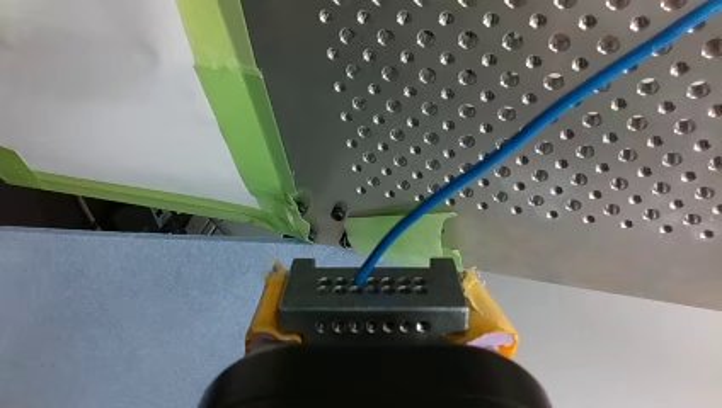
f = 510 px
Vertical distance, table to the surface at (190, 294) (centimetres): 4
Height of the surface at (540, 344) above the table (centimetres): 0
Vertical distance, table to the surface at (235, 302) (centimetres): 3
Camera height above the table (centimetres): 22
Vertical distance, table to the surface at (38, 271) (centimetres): 6
